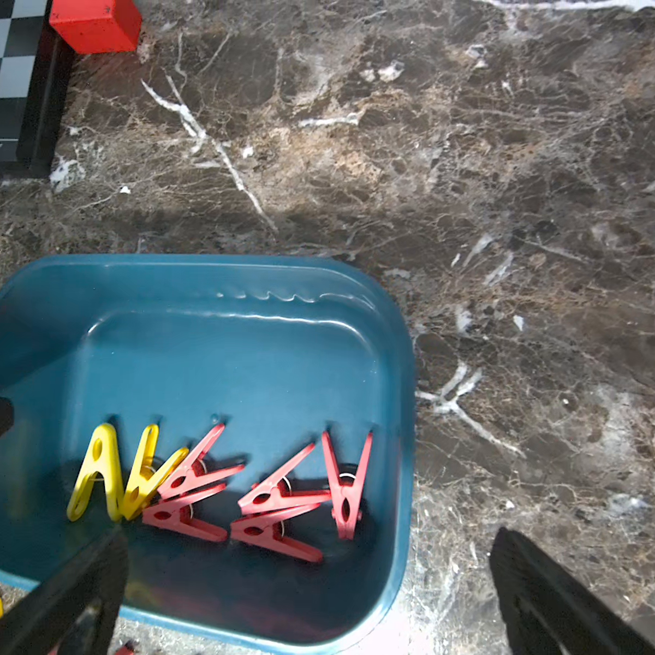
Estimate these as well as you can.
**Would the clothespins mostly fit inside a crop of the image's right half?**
no

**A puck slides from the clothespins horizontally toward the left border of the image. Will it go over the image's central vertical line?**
no

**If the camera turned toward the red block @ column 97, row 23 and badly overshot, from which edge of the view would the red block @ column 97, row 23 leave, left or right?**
right

